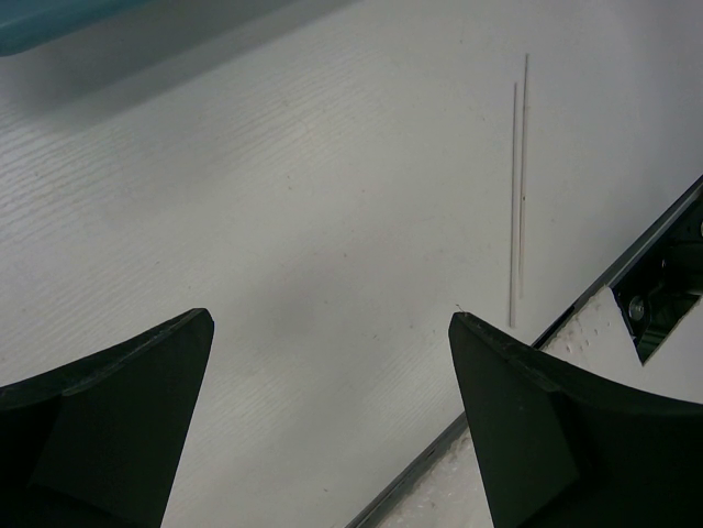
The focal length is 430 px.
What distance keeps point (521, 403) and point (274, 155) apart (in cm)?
26.1

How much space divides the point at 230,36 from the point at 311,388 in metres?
0.261

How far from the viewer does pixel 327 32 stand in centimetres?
32.0

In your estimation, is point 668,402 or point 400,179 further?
point 400,179

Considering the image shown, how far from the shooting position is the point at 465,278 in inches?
15.38

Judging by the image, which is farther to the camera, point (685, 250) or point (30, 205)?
point (685, 250)

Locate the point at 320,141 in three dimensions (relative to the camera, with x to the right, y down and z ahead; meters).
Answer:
(-0.020, -0.098, 0.324)

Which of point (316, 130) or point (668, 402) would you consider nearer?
point (668, 402)

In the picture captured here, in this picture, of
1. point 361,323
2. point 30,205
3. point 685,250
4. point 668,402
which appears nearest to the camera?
point 668,402

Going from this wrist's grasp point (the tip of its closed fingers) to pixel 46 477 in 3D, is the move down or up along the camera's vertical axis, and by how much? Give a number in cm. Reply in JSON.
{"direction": "down", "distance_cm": 1.7}

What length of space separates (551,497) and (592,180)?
455 mm

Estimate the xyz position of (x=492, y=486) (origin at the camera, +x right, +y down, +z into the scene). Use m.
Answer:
(0.038, 0.056, 0.111)

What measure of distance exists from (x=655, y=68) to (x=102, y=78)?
55.5cm

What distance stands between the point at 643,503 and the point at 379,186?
306 mm

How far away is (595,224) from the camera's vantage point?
0.459 metres

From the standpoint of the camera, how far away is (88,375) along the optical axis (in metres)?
0.088

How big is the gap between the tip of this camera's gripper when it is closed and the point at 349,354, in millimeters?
205

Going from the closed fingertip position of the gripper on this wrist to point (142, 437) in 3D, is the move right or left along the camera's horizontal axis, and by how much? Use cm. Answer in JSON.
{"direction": "left", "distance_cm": 4.3}

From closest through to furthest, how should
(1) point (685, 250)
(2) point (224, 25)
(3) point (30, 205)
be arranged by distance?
1. (3) point (30, 205)
2. (2) point (224, 25)
3. (1) point (685, 250)

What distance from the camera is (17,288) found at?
253 millimetres

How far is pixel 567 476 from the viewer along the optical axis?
0.241 feet

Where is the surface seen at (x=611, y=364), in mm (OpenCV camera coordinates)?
(302, 107, 485)

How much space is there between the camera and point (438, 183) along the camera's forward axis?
1.217 ft

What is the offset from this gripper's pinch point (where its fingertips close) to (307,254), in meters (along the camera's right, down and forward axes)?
(-0.025, -0.029, 0.177)

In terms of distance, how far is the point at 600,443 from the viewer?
64 mm

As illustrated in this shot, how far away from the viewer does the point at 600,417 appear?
0.064 meters

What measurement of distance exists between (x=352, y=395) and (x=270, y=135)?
21.2cm
